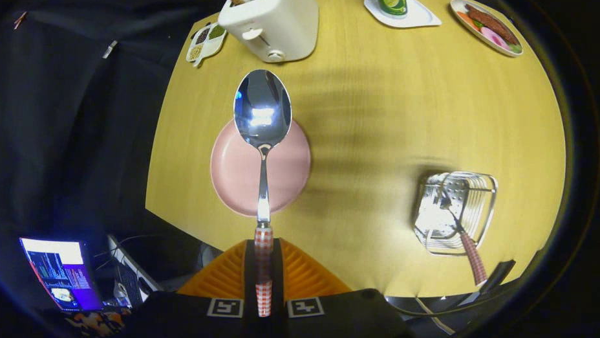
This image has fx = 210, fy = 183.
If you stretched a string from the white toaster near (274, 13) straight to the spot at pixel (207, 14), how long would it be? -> It's about 72.4 cm.
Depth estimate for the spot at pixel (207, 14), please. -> Maybe 61.5 cm.
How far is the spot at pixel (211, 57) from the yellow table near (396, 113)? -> Estimated: 51.6 cm.
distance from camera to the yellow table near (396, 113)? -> It's roughly 29.5 cm from the lens.
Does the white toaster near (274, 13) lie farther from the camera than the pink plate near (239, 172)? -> no
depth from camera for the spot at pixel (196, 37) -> Close to 52.7 cm.
